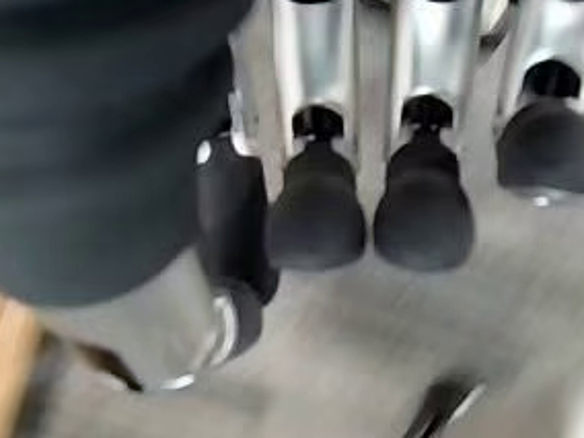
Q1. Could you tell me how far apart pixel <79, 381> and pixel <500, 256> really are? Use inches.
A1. 17.8 inches

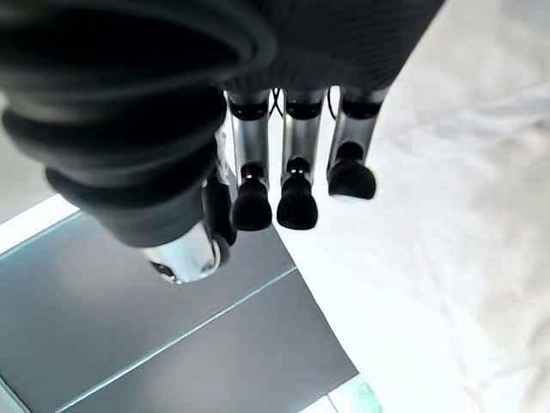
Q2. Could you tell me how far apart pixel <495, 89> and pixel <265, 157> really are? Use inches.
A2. 6.2 inches

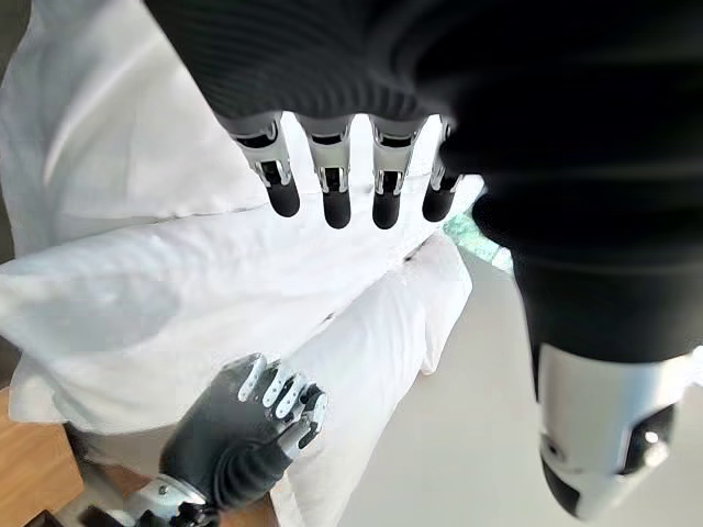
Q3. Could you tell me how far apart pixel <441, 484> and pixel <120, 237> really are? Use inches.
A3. 30.4 inches

